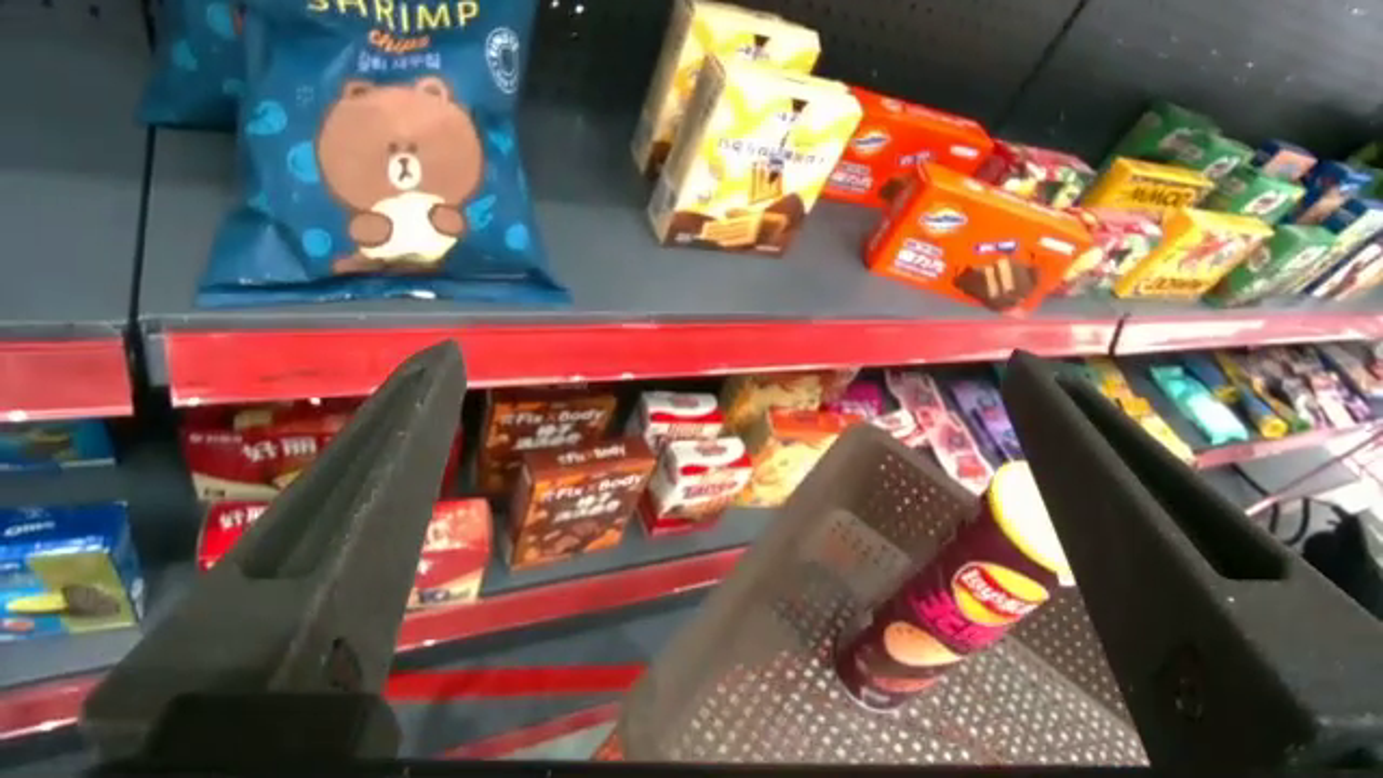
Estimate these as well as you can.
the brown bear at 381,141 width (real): 8 centimeters
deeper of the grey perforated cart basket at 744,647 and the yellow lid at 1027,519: The grey perforated cart basket
